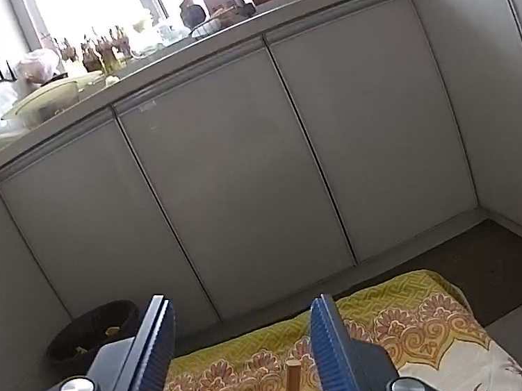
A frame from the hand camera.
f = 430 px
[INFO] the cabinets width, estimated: 40.1 cm
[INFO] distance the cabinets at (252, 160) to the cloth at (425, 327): 67.4 cm
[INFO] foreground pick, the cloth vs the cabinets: the cloth
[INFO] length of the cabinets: 62.2 cm
